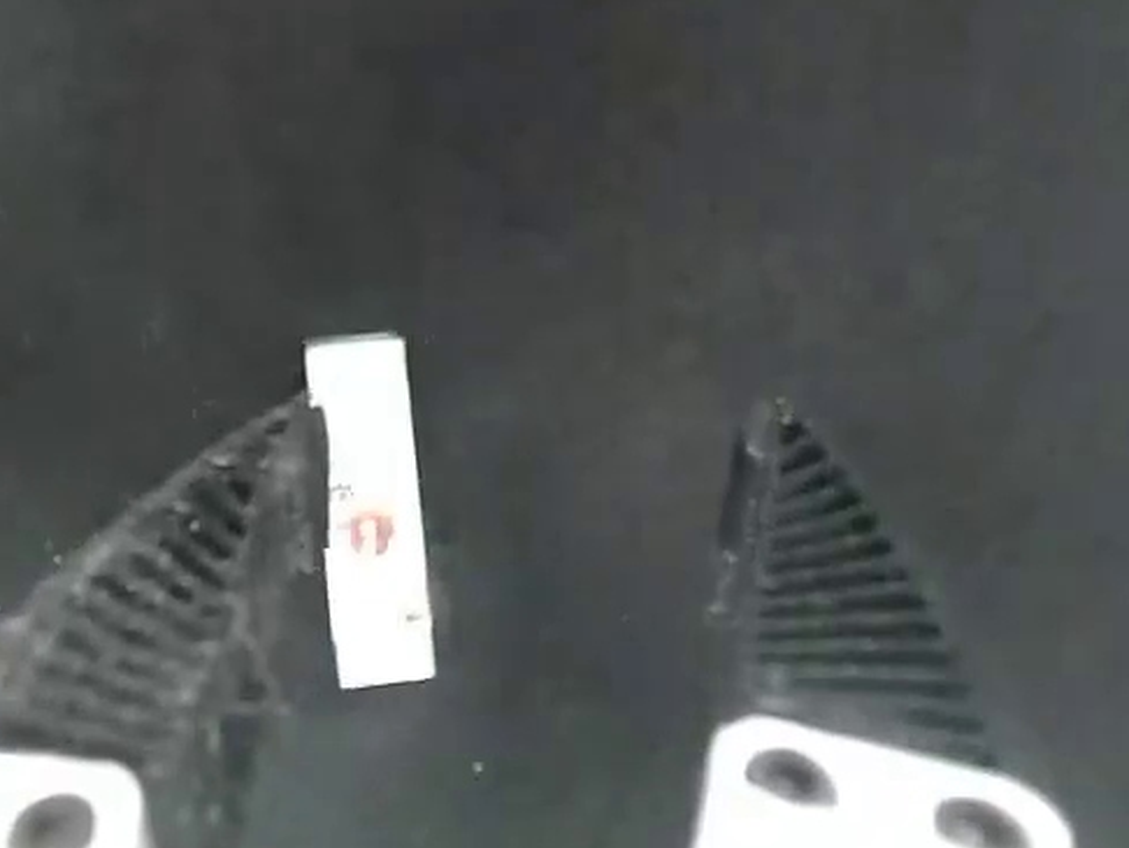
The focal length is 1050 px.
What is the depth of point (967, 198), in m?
0.209
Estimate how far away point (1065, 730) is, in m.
0.217
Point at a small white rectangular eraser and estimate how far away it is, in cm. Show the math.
Pixel: (372, 512)
Edges: (354, 338), (387, 683)
Size in pixels = sqrt((387 - 354)^2 + (683 - 338)^2) = 347 px
Physical size ≈ 6.4 cm
Distance from the camera = focal length * physical size / size in pixels = 1050 * 6.4 / 347 = 19.4 cm
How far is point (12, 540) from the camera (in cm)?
19.0
